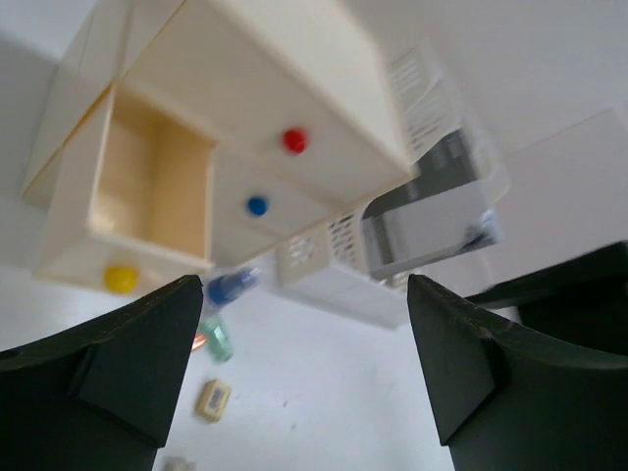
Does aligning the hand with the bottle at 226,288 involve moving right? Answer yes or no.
no
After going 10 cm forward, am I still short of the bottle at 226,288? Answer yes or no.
no
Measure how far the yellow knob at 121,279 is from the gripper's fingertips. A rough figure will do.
The fingertips are 13 cm from the yellow knob at 121,279.
